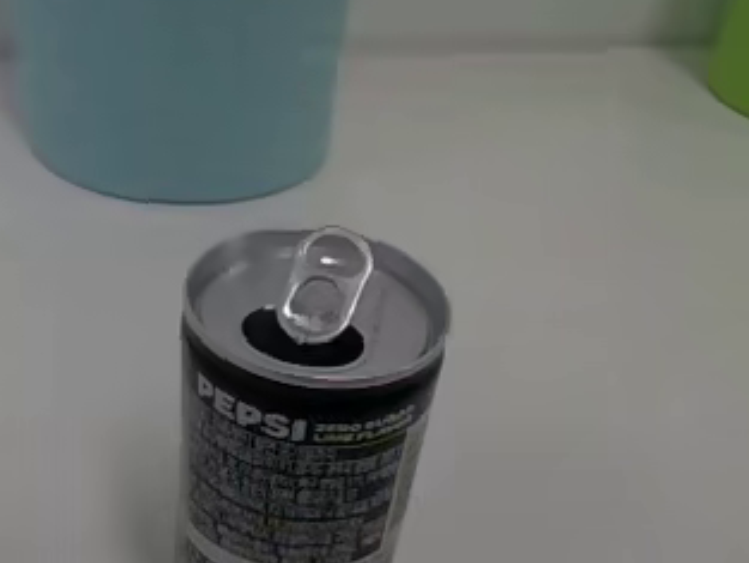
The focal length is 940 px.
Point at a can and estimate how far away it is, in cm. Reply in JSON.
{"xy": [307, 463], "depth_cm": 17.4}
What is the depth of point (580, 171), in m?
0.465
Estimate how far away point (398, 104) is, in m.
0.516
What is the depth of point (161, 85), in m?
0.377
